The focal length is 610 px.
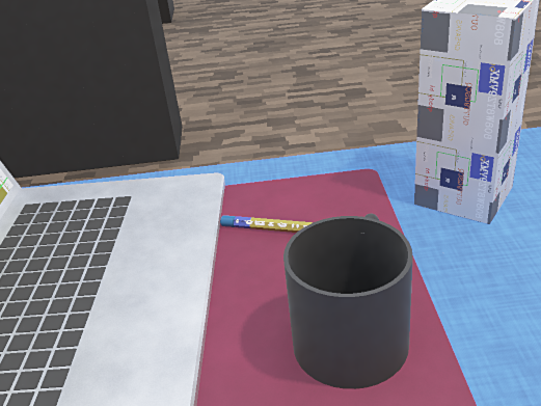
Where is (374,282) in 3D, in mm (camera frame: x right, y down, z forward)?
(80, 62, 466)

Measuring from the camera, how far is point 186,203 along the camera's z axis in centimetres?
61.5

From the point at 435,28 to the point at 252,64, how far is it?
2277mm

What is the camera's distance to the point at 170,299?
497 millimetres

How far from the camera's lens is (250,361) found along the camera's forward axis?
1.473 feet

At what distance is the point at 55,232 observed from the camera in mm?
594

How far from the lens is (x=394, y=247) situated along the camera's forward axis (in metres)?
0.43

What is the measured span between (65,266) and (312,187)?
0.832 feet

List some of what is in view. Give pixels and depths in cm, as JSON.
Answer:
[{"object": "laptop", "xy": [83, 307], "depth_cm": 49.8}, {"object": "box", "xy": [471, 98], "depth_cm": 50.4}, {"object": "mug", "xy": [349, 323], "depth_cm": 38.4}]

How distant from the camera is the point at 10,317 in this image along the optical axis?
499 millimetres

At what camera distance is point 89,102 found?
1.91 m

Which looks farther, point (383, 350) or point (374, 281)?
point (374, 281)

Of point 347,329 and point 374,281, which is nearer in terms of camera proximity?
point 347,329

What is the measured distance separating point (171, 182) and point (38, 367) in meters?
0.26

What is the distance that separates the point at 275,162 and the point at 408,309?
31.9 centimetres

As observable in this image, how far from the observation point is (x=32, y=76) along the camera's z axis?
1854mm

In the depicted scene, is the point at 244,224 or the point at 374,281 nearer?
the point at 374,281

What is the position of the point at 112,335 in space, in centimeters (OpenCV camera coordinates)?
(-12.0, 10.1, 46.9)
